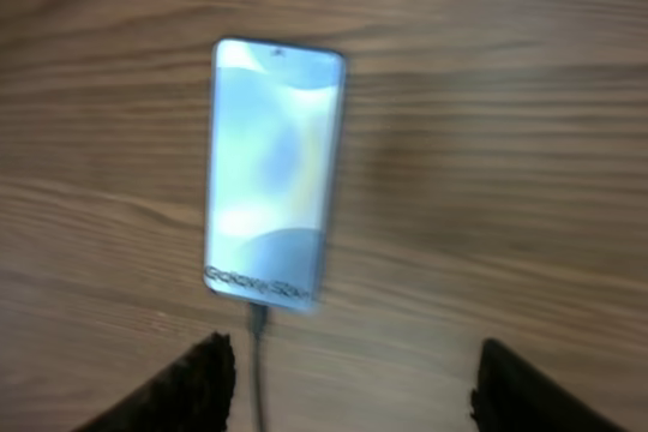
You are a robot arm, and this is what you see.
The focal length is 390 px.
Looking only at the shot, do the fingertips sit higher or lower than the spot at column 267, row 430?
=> higher
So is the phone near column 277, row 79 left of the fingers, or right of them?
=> left
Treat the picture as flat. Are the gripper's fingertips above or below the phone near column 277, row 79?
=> below
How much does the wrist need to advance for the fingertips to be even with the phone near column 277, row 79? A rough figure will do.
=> 15 centimeters
